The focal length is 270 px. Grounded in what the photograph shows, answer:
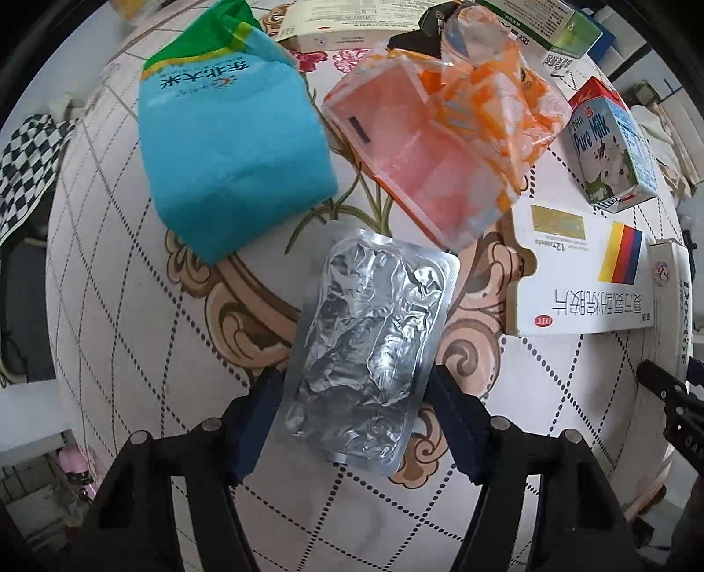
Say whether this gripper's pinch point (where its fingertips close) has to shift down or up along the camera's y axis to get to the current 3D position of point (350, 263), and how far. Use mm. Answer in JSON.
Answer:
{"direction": "up", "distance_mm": 50}

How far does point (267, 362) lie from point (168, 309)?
0.071 m

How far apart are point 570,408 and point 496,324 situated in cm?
8.1

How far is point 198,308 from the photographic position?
0.431ft

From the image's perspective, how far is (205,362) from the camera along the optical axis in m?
0.130

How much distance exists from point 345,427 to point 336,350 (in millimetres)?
38

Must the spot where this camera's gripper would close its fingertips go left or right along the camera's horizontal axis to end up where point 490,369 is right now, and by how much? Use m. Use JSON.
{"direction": "right", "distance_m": 0.069}

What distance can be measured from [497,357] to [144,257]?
21.6 centimetres

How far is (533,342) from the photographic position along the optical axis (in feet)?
0.389

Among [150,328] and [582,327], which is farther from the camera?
[150,328]

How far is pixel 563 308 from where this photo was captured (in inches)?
4.20

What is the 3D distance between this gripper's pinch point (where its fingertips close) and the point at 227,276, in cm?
8.1

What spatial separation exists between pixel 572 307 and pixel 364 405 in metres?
0.117

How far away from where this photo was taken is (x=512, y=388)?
4.67 inches

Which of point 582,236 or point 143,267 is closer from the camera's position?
point 582,236

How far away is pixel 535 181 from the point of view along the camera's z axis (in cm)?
12.0

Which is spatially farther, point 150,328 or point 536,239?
point 150,328

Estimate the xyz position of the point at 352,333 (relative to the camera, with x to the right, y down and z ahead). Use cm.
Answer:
(-0.1, 1.5, 11.7)

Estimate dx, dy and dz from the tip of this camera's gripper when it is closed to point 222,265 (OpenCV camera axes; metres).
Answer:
(-0.070, -0.053, 0.001)

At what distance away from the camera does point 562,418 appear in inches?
4.52

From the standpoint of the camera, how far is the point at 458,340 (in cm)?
12.2

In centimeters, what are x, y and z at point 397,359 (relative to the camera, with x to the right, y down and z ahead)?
(1.9, 2.6, 11.6)

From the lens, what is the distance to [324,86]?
13.1cm

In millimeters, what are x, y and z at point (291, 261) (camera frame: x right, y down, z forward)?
(-31, -18, 128)
